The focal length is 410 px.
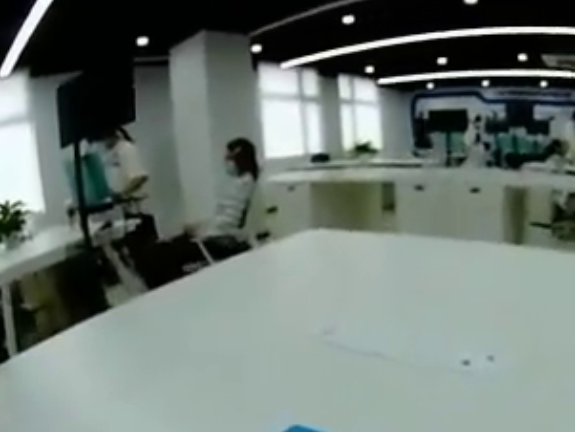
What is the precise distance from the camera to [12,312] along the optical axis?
1.67 m

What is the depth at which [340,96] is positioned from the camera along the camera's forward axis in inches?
227.35

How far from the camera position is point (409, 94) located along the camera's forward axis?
5698 mm

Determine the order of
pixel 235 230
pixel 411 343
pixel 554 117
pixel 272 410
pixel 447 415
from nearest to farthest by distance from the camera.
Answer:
pixel 447 415, pixel 272 410, pixel 411 343, pixel 235 230, pixel 554 117

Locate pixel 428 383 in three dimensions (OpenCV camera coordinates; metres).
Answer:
(0.151, 0.179, 0.390)

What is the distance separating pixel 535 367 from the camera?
373mm

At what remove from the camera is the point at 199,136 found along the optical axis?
4.30 meters

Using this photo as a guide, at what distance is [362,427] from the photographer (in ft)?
1.11

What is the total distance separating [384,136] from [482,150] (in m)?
1.42

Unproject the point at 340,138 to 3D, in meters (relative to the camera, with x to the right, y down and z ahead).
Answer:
(0.747, -1.143, 5.819)

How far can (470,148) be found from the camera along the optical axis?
199.58 inches

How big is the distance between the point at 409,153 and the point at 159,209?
3487 mm

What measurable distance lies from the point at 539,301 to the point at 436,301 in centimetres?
17.3

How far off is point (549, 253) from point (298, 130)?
5.35m

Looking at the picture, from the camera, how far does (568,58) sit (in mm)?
4197

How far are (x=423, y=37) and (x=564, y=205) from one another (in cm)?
261.5

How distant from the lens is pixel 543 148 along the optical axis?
4.48m

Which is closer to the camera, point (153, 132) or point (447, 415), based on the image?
point (447, 415)

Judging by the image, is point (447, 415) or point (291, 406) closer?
point (447, 415)

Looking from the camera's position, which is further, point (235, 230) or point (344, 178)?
point (344, 178)

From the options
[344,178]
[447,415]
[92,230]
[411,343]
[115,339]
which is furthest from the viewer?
[344,178]

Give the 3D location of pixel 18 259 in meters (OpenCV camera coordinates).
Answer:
(-1.526, 0.145, 1.906)

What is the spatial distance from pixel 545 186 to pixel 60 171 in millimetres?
4668
